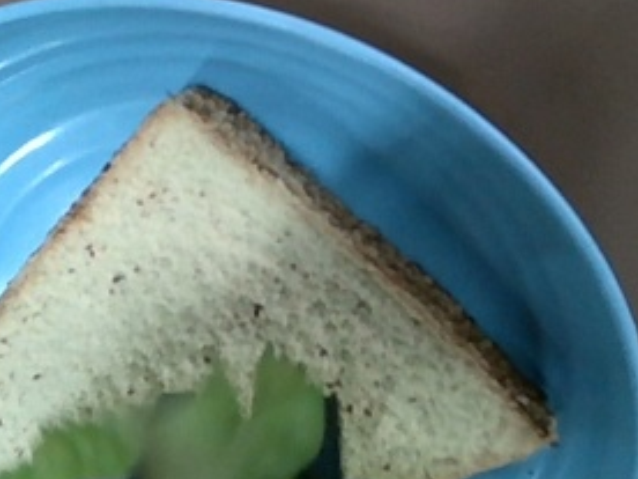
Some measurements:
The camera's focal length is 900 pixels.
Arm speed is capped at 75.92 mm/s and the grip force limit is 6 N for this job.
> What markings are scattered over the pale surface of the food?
Small dark specks
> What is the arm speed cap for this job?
75.92 mm/s
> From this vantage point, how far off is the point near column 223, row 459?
14.3 cm.
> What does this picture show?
A slice of bread with a brown crust lies on a blue plate, with something blurry and green in front of it at the bottom.
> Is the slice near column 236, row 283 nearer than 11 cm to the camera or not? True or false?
False.
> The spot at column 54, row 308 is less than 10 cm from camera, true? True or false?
False.
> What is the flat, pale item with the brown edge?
A slice of bread
